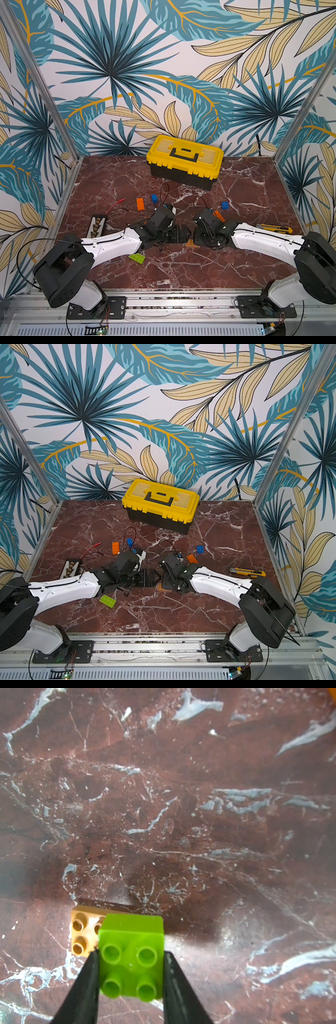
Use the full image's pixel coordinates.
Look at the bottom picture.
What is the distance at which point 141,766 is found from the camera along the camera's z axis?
0.116 meters

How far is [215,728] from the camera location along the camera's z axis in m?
0.111

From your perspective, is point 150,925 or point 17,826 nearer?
point 150,925

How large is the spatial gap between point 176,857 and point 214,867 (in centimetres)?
2.2

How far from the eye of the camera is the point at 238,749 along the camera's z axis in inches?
4.40

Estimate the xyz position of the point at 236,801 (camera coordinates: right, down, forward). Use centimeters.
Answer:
(3.7, -2.9, 11.6)

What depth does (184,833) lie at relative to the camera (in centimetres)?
12.0

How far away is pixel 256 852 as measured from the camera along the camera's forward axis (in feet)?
0.391

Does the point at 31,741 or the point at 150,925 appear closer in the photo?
the point at 150,925

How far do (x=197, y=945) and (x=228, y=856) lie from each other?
0.186ft

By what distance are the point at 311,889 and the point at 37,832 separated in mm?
177

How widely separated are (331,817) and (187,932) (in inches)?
3.76

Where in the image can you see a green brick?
(131, 932)

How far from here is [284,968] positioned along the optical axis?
128 mm

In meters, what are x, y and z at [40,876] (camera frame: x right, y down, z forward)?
(-0.099, 0.015, 0.130)

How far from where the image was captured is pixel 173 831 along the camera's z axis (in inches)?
4.72

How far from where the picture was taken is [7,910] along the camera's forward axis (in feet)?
0.450
